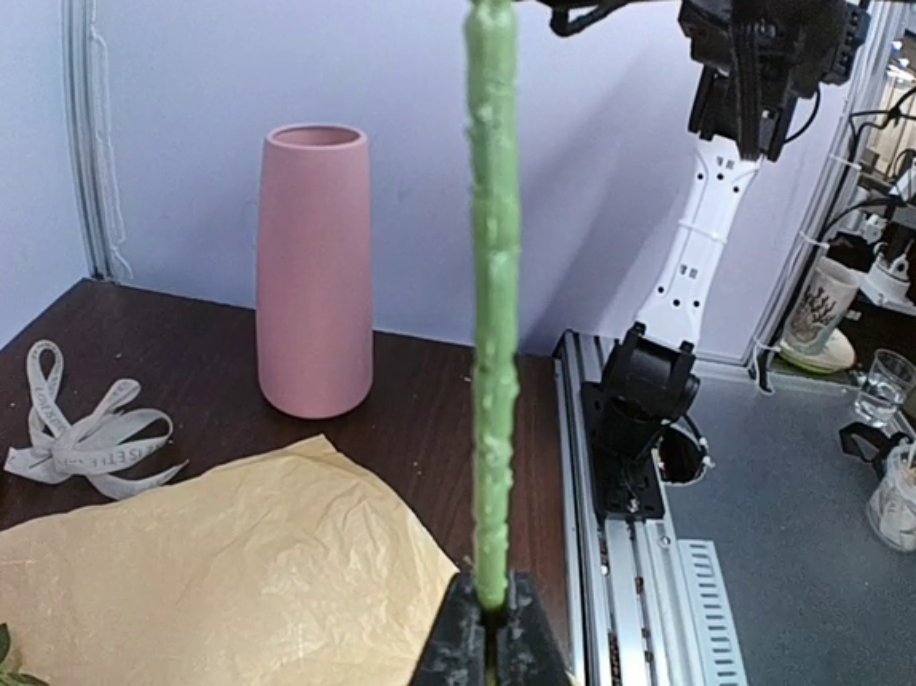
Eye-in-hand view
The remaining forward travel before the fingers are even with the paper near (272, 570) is 17.9 cm.
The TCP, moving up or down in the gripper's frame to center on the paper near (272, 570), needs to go 23.1 cm down.
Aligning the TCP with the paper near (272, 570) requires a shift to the left.
